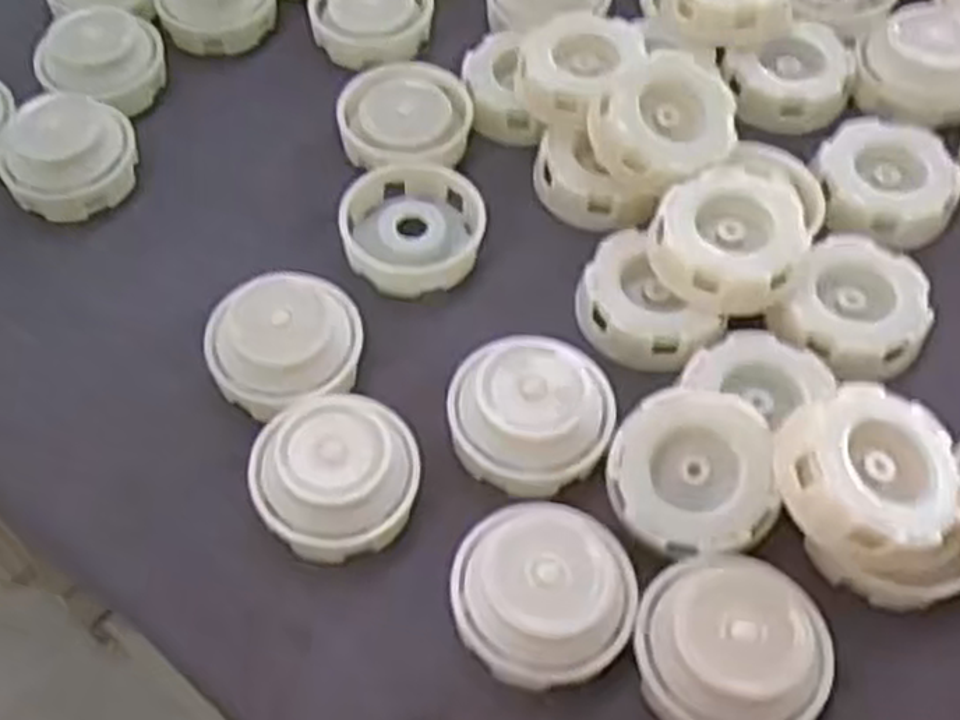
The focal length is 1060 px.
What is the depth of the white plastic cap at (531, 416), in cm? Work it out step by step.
Opposite edges: (446, 416), (616, 416)
Actual size ≈ 6.9 cm
Apparent size = 616 - 446 = 170 px
Distance from the camera = focal length * actual size / apparent size = 1060 * 6.9 / 170 = 43.0 cm
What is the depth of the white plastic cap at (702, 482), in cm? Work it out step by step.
Opposite edges: (604, 472), (772, 472)
Actual size ≈ 6.4 cm
Apparent size = 772 - 604 = 168 px
Distance from the camera = focal length * actual size / apparent size = 1060 * 6.4 / 168 = 40.4 cm
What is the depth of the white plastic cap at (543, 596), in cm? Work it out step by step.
Opposite edges: (449, 596), (637, 596)
Actual size ≈ 6.9 cm
Apparent size = 637 - 449 = 188 px
Distance from the camera = focal length * actual size / apparent size = 1060 * 6.9 / 188 = 38.9 cm
